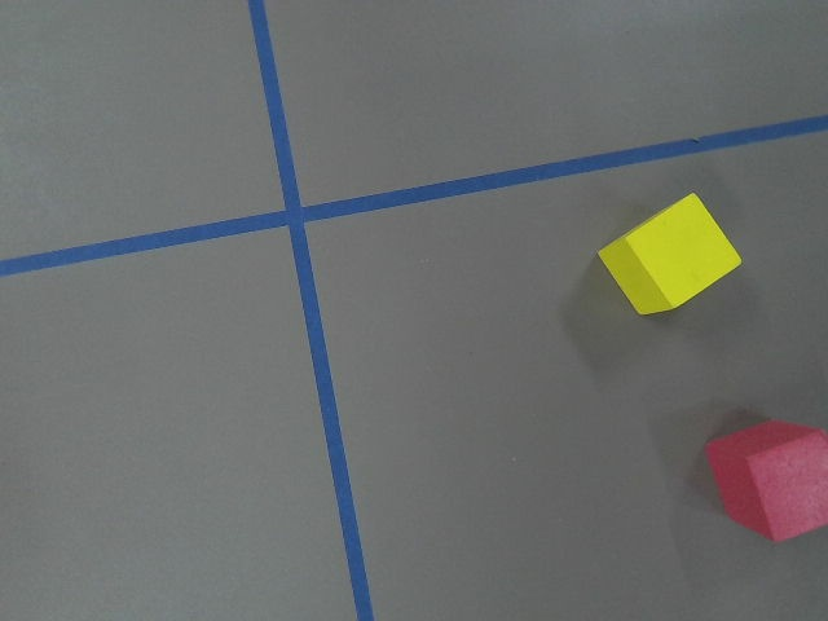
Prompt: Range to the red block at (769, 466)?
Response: Approx. 34.0 cm.

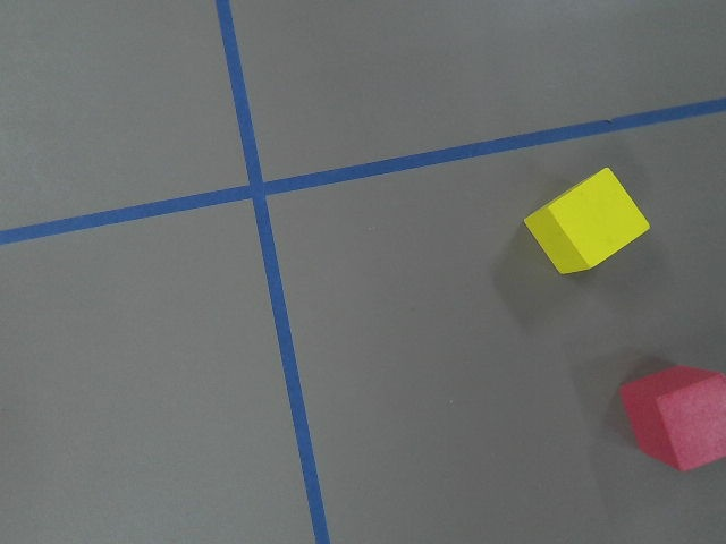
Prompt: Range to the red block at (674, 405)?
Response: Approx. 33.9 cm.

